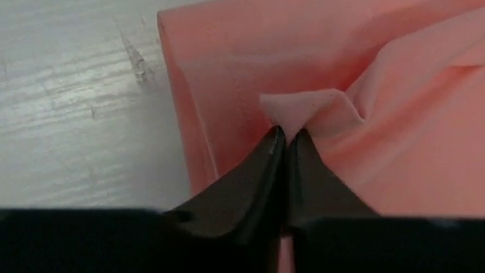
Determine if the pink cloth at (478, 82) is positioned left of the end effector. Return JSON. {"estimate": false}
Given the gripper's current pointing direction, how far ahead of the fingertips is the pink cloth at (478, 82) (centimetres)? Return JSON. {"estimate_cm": 7.0}
